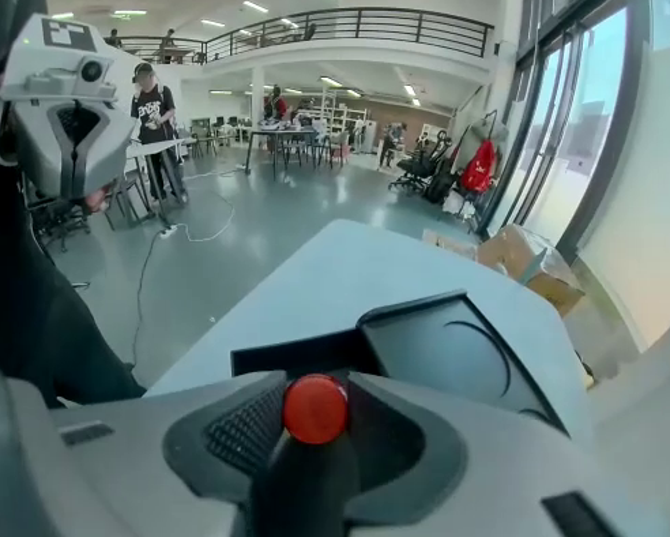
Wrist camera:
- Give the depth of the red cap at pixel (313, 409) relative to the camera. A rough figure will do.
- Roughly 0.09 metres
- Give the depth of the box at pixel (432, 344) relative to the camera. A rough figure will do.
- Roughly 0.17 metres
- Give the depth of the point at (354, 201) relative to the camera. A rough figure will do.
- Roughly 2.70 metres
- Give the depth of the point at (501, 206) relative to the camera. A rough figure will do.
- Roughly 2.09 metres
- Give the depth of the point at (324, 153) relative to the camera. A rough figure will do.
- Roughly 4.28 metres
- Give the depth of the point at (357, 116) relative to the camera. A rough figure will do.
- Roughly 4.26 metres
